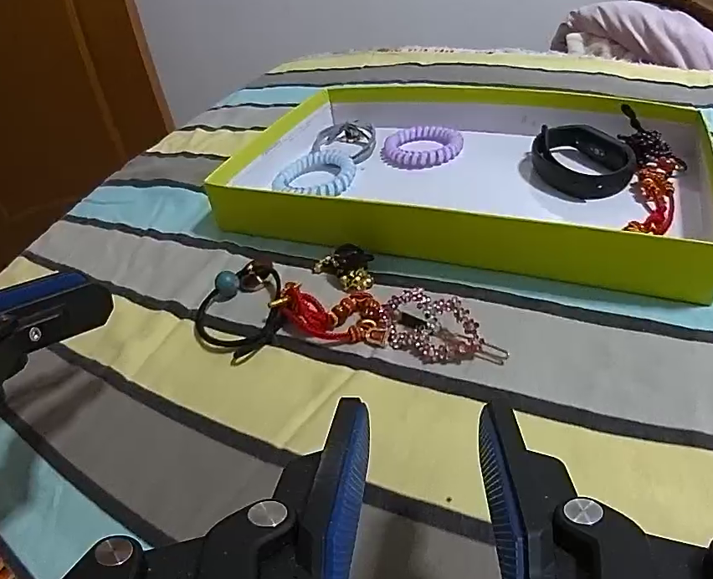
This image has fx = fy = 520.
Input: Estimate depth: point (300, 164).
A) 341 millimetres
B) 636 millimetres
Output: A
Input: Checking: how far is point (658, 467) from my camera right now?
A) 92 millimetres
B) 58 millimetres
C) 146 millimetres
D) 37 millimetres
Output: C
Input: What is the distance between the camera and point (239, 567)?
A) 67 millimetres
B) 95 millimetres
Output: A
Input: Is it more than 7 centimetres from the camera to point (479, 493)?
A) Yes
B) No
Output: A
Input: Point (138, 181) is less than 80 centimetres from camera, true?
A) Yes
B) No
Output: A
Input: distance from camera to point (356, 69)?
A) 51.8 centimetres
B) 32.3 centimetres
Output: A
